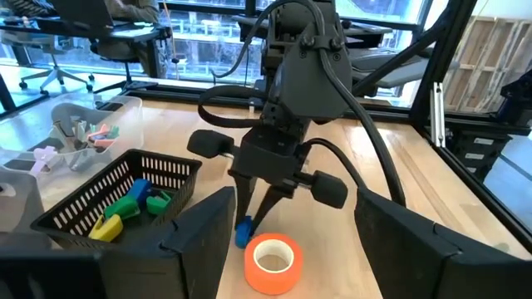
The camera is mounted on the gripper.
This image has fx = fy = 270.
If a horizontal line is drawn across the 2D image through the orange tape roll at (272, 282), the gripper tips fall above it.
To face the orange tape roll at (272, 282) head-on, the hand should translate 0.7 centimetres to the left and 16.0 centimetres down.
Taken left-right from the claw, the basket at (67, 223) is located 22.8 centimetres to the left.
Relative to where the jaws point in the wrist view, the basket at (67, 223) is 11.5 centimetres down.
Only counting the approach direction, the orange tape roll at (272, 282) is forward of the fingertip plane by 11.2 centimetres.
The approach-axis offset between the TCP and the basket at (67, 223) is 14.7 centimetres.
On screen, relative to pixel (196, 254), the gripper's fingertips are higher.
